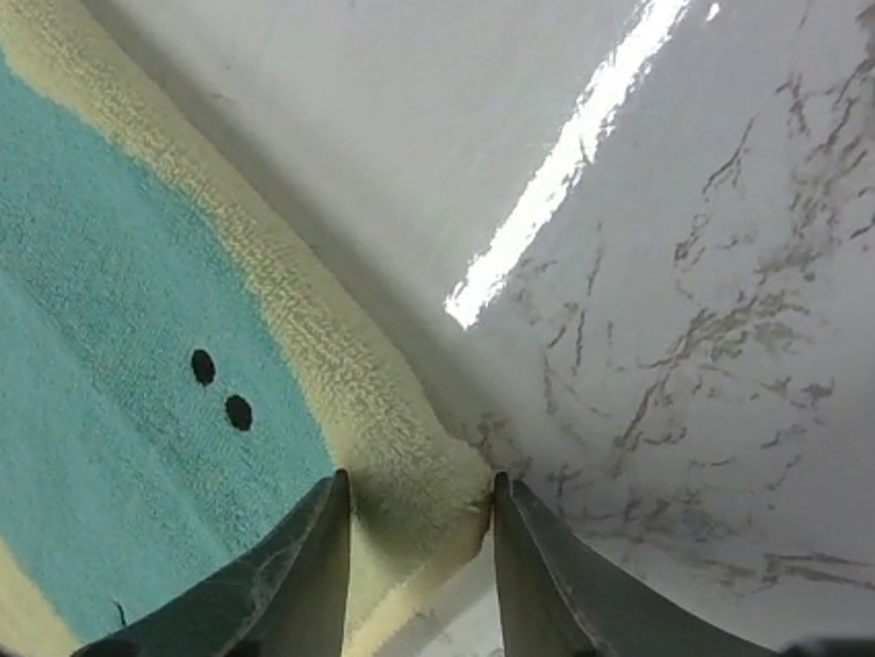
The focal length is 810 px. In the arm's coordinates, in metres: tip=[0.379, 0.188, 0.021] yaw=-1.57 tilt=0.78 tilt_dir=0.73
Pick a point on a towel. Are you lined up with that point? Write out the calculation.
Towel: at (85, 369)
Going straight down, the gripper lands at: (420, 505)
Error right in the picture ≈ -0.108 m
Error up in the picture ≈ 0.008 m
Picture right, in the arm's axes = (cos(yaw), sin(yaw)) = (cos(-1.57), sin(-1.57)) = (0.001, -1.000)
Picture up, in the arm's axes = (-sin(yaw), cos(yaw)) = (1.000, 0.001)
Move = error right * picture right + error up * picture up = -0.108 * (0.001, -1.000) + 0.008 * (1.000, 0.001) = (0.008, 0.108) m
Target = tip + move = (0.379, 0.188) + (0.008, 0.108) = (0.387, 0.296) m
Length of the move = sqrt(0.008^2 + 0.108^2) = 0.108 m
Lined up (within 0.02 m)? 0.108 >= 0.02, so no
